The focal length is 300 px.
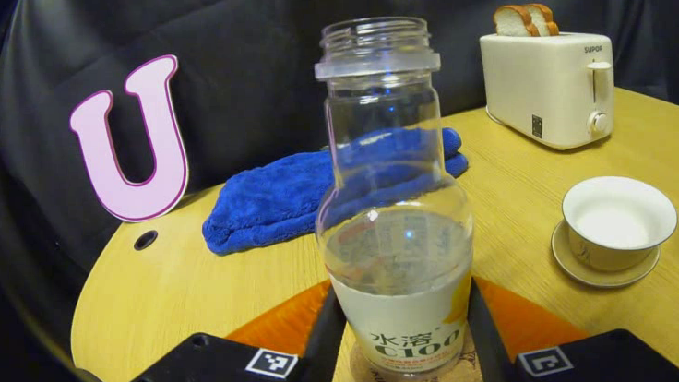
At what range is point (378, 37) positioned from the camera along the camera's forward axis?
0.071 meters

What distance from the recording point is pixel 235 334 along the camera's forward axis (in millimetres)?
91

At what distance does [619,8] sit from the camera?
0.317m

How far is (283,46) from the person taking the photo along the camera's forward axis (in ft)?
1.316

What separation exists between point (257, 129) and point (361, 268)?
44.2 centimetres

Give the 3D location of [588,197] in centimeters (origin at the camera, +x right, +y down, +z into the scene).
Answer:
(16.4, 1.1, 14.7)

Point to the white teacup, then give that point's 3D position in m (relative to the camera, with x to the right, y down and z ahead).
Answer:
(618,221), at (0.182, 0.032, 0.131)

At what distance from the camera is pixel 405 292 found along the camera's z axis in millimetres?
89

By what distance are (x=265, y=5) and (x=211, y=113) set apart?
21.3 centimetres

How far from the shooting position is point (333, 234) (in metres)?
0.096

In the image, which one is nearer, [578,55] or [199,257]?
[578,55]

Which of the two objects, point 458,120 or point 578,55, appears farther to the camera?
point 458,120

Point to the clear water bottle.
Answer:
[394,228]

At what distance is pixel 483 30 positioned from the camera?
15.94 inches

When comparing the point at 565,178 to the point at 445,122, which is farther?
the point at 445,122

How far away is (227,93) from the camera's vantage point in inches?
17.20

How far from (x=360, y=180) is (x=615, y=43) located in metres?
0.789

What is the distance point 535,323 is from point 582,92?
1.000ft

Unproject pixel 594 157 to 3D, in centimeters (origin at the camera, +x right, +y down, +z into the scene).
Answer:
(29.5, -3.7, 24.8)
